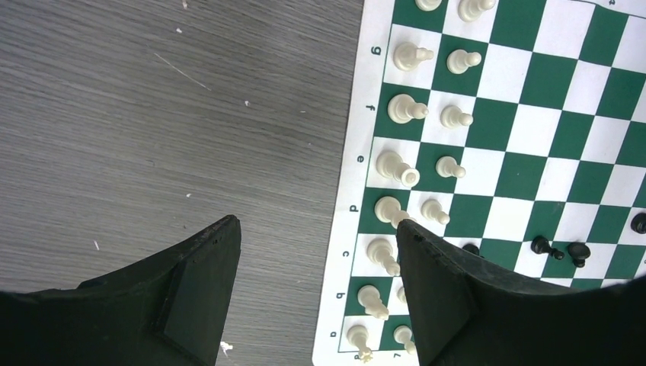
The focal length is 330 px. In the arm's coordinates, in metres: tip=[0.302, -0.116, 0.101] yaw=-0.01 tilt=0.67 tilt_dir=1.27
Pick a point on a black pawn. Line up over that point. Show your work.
Black pawn: pixel (542, 248)
Going straight down, the gripper lands at: (292, 181)
Error right in the image ≈ 0.213 m
Error up in the image ≈ -0.068 m
Image right, in the arm's axes = (cos(yaw), sin(yaw)) = (cos(-0.01), sin(-0.01)) = (1.000, -0.010)
Image up, in the arm's axes = (-sin(yaw), cos(yaw)) = (0.010, 1.000)
Move = error right × image right + error up × image up = 0.213 × (1.000, -0.010) + (-0.068) × (0.010, 1.000) = (0.212, -0.070) m
Target = tip + move = (0.302, -0.116) + (0.212, -0.070) = (0.514, -0.186) m
Length of the move = √(0.212² + (-0.070)²) = 0.223 m
Lined up before moving (within 0.02 m)? 0.223 ≥ 0.02, so no
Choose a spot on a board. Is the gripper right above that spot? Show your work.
Board: pixel (548, 150)
Going straight down, the gripper lands at: (292, 181)
Error right in the image ≈ 0.206 m
Error up in the image ≈ 0.017 m
Image right, in the arm's axes = (cos(yaw), sin(yaw)) = (cos(-0.01), sin(-0.01)) = (1.000, -0.010)
Image up, in the arm's axes = (-sin(yaw), cos(yaw)) = (0.010, 1.000)
Move = error right × image right + error up × image up = 0.206 × (1.000, -0.010) + 0.017 × (0.010, 1.000) = (0.206, 0.015) m
Target = tip + move = (0.302, -0.116) + (0.206, 0.015) = (0.508, -0.101) m
Length of the move = √(0.206² + 0.015²) = 0.207 m
Lined up (within 0.02 m)? 0.207 ≥ 0.02, so no
